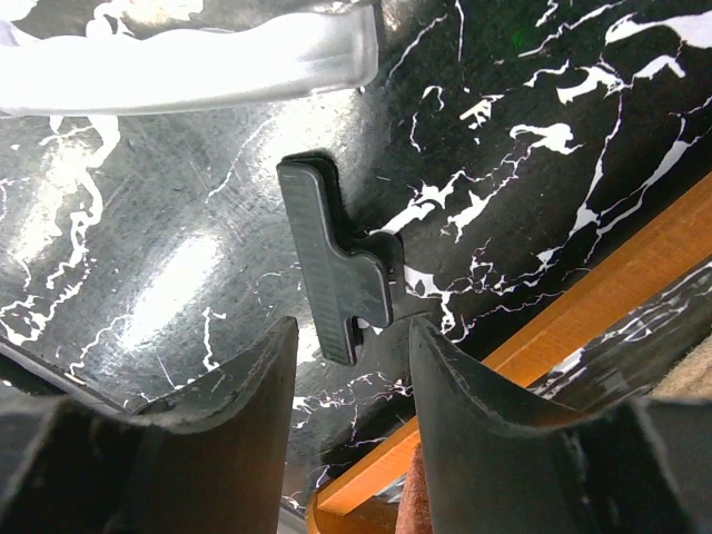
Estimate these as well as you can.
[request] Farther one, point x=26, y=134 or point x=172, y=65?
[reply] From the camera's viewpoint, the farther of point x=26, y=134 and point x=172, y=65 is point x=26, y=134.
[request] Give me the direct distance from point x=371, y=467 to point x=541, y=382.
[reply] The direct distance between point x=371, y=467 and point x=541, y=382 works out to 9.9 centimetres.
[request] Of point x=541, y=382 and point x=306, y=221, which is a longer way from the camera?
[reply] Comparing how far point x=541, y=382 and point x=306, y=221 are from the camera, the farther is point x=541, y=382.
[request] So how far away from us is point x=236, y=77 in this picture?
[reply] From the lens, point x=236, y=77 is about 12.9 centimetres away.
[request] Point x=371, y=467 closer than point x=451, y=249? (Y/N)
[reply] N
